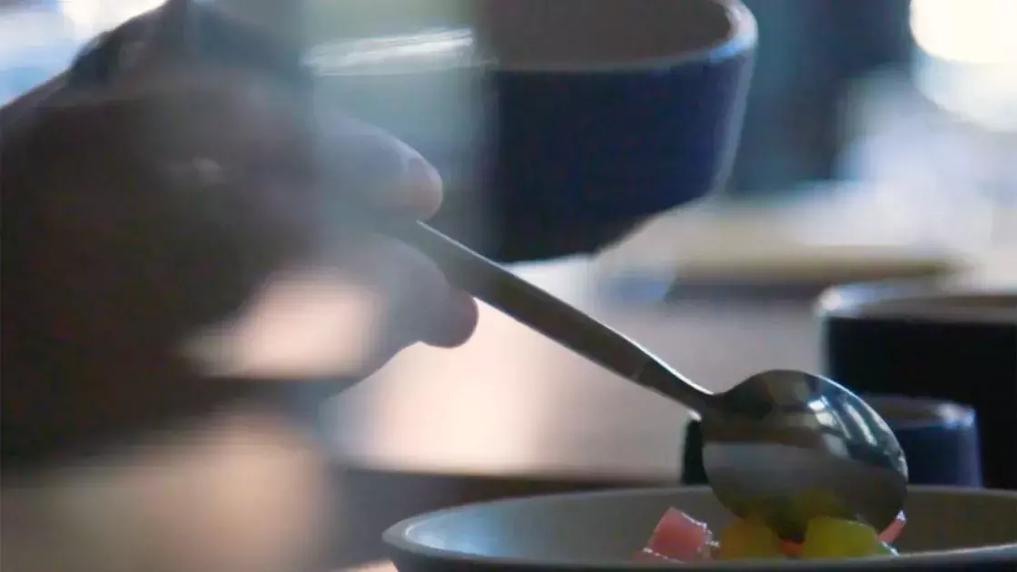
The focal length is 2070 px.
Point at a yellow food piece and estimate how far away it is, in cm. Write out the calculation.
Position in the image: (840, 539)
Endpoints: (805, 537), (891, 548)
Size in pixels = √((891 − 805)² + (548 − 537)²) = 87 px
Actual size ≈ 1.7 cm
Distance from the camera = focal length × actual size / size in pixels = 2070 × 1.7 / 87 = 40.4 cm
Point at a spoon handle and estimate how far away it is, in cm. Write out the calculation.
Position in the image: (550, 314)
Endpoints: (395, 229), (705, 406)
Size in pixels = √((705 − 395)² + (406 − 229)²) = 357 px
Actual size ≈ 8.7 cm
Distance from the camera = focal length × actual size / size in pixels = 2070 × 8.7 / 357 = 50.4 cm
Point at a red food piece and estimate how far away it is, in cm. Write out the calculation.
Position in the image: (680, 537)
Endpoints: (653, 533), (710, 541)
Size in pixels = √((710 − 653)² + (541 − 533)²) = 58 px
Actual size ≈ 1.2 cm
Distance from the camera = focal length × actual size / size in pixels = 2070 × 1.2 / 58 = 42.8 cm
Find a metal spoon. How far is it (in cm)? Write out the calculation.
Position in the image: (742, 427)
Endpoints: (396, 231), (900, 507)
Size in pixels = √((900 − 396)² + (507 − 231)²) = 575 px
Actual size ≈ 12.9 cm
Distance from the camera = focal length × actual size / size in pixels = 2070 × 12.9 / 575 = 46.4 cm
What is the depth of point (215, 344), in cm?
59.6
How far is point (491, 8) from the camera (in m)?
0.611
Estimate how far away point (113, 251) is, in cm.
57.1
